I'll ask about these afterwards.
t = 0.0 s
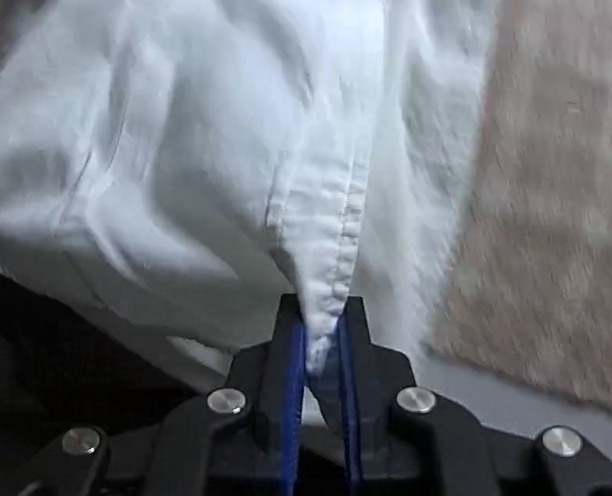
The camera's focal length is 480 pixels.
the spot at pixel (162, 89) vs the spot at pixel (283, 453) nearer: the spot at pixel (283, 453)
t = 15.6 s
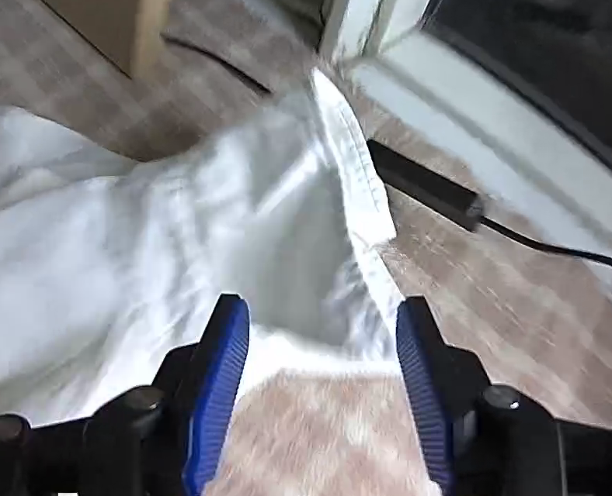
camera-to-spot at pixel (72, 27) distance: 10 inches
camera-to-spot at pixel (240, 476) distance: 7 inches
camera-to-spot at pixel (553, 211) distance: 10 inches
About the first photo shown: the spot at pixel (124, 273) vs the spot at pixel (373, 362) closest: the spot at pixel (373, 362)
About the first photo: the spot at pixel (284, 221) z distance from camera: 4 inches
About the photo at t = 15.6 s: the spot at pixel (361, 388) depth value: 8 inches
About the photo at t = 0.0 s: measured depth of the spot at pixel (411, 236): 6 inches
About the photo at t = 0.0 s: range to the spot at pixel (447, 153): 6 inches
